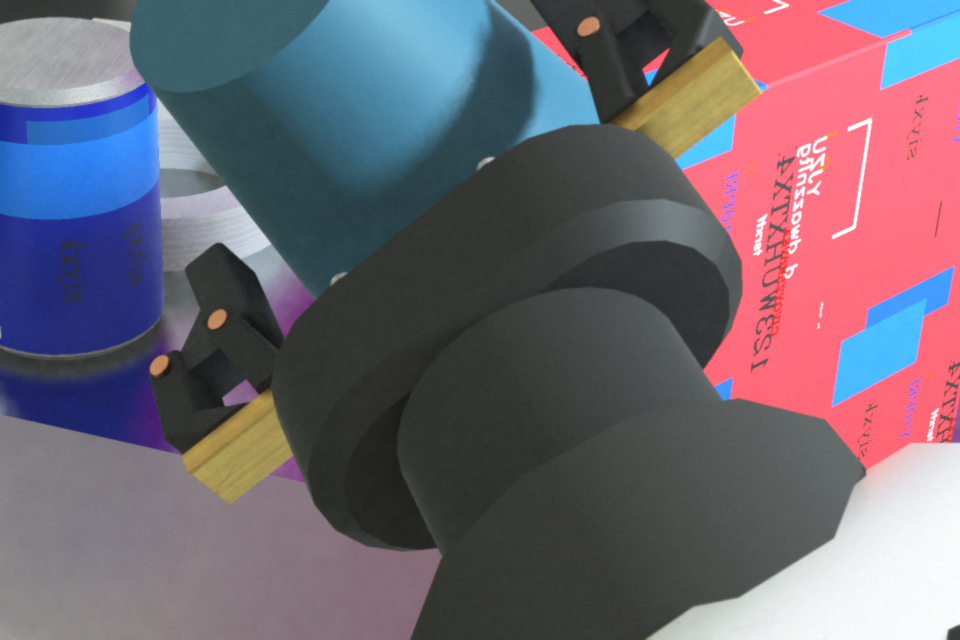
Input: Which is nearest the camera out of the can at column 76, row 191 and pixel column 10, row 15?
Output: The can at column 76, row 191.
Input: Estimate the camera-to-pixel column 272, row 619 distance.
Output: About 25.9 inches.
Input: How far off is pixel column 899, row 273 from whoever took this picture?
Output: About 22.9 inches.
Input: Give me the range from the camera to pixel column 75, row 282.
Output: About 30.2 inches.
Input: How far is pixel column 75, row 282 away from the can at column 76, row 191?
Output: About 1.5 inches.
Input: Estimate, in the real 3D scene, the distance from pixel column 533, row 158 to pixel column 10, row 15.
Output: About 124.4 inches.
